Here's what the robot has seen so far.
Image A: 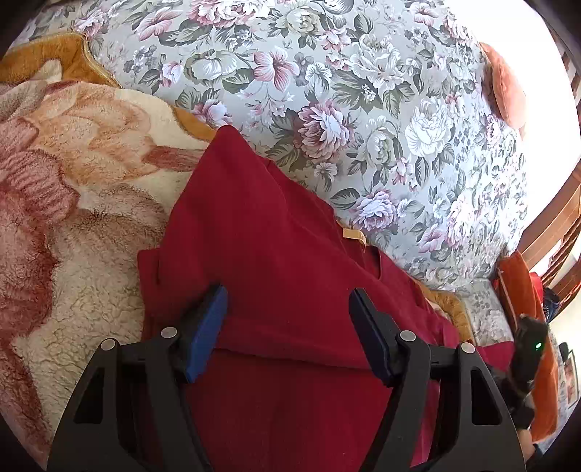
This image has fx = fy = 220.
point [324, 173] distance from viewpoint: 30.0 cm
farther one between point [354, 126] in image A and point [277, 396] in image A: point [354, 126] in image A
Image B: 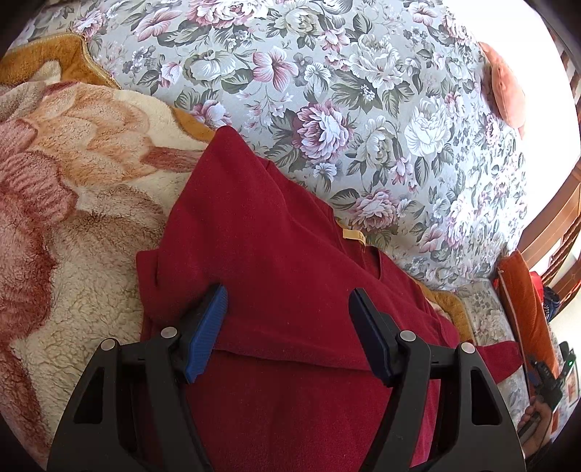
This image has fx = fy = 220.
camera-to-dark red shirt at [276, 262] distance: 14.5 cm
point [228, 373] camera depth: 9.5 cm
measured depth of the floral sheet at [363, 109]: 27.0 cm
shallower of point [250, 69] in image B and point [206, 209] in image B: point [206, 209] in image B
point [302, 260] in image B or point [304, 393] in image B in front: point [304, 393] in image B
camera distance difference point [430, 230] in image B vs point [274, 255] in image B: 22.7 cm
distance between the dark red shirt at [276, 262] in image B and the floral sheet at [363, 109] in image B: 26.3 cm
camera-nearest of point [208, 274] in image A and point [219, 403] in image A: point [219, 403] in image A
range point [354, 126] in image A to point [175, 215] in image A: 26.7 cm
